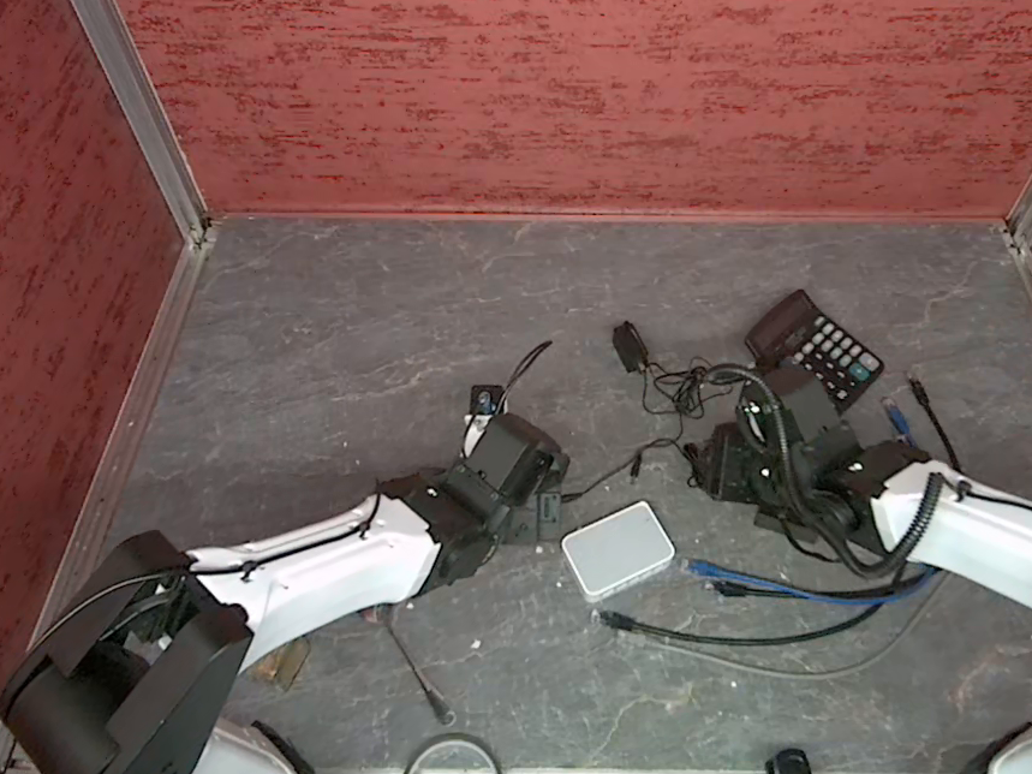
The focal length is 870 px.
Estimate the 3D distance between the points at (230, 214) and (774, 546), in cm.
87.8
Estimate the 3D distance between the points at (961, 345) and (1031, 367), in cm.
8.5
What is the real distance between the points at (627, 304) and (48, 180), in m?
0.685
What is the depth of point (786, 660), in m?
0.858
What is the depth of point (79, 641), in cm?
45.5
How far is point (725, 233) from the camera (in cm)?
123.6
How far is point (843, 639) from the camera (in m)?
0.871
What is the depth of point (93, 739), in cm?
43.1
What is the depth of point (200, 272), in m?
1.204
